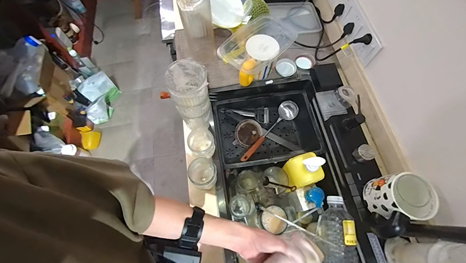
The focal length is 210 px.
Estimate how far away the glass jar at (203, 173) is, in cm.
53.0
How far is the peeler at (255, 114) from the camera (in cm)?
74.8
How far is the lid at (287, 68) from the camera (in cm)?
70.7
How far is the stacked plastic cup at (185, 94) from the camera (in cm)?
50.1
